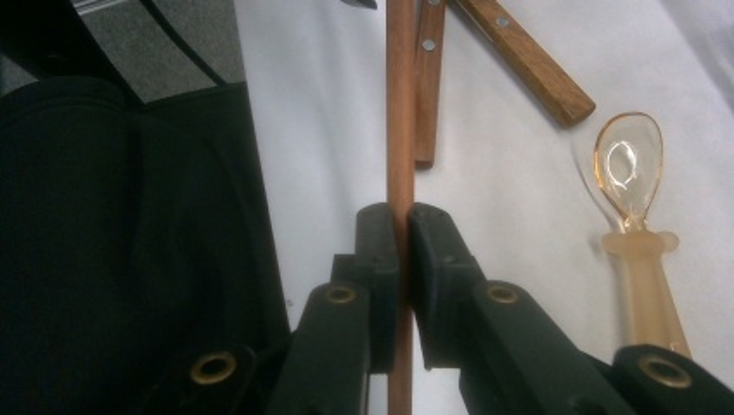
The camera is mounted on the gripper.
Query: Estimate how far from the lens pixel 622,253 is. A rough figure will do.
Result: 0.15 m
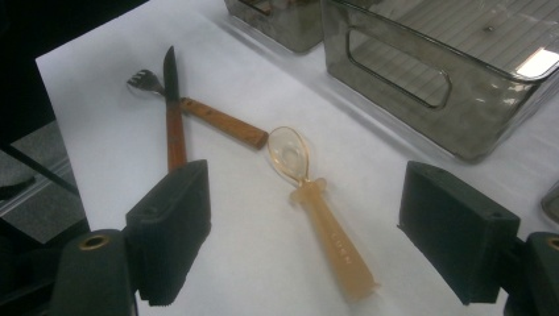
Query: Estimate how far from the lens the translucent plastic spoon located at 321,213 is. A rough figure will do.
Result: 0.18 m
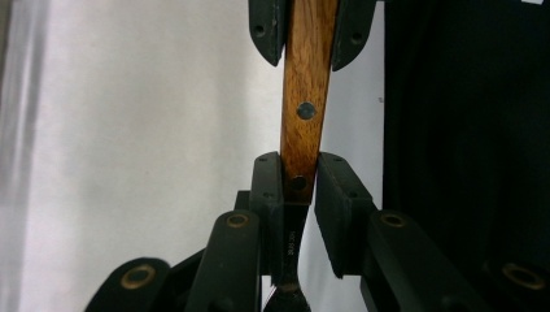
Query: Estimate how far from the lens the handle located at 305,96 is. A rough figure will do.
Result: 0.08 m
